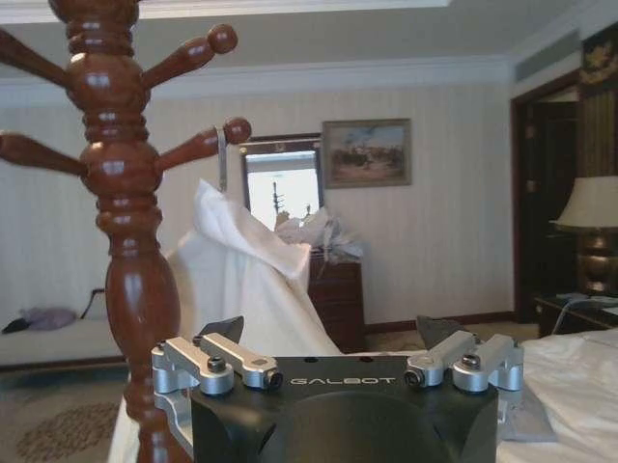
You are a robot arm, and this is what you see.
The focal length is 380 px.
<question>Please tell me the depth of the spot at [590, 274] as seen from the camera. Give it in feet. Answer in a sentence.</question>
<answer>The spot at [590, 274] sits about 7.7 ft away.</answer>
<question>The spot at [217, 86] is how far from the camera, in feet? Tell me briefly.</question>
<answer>Estimated at 11.0 ft.</answer>
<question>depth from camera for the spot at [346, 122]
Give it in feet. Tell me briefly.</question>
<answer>Around 11.3 ft.</answer>
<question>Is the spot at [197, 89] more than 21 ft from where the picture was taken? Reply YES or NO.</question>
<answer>NO.</answer>
